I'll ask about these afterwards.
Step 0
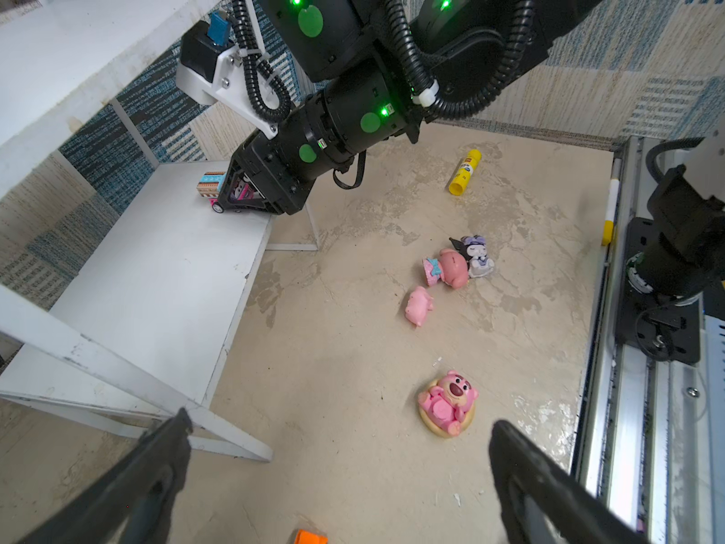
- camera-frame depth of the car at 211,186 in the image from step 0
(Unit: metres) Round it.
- 0.31 m.
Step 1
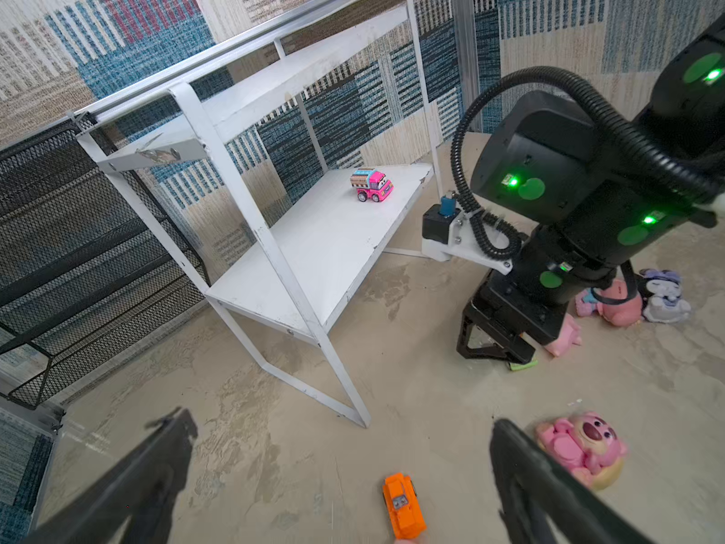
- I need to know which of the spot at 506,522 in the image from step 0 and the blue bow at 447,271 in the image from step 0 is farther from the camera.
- The blue bow at 447,271 in the image from step 0.
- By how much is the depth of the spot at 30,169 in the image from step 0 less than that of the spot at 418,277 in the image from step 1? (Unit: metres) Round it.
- 0.41 m.
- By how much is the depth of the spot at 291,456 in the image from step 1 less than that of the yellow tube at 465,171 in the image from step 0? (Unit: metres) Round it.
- 0.16 m.
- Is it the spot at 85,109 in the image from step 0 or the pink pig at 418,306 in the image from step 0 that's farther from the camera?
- The pink pig at 418,306 in the image from step 0.
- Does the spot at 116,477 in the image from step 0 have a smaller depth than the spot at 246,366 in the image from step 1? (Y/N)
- Y.
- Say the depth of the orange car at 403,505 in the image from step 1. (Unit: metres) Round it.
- 0.29 m.
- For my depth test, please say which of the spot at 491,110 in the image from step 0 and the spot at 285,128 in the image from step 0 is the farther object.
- The spot at 491,110 in the image from step 0.
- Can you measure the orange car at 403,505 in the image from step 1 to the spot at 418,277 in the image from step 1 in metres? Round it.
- 0.31 m.
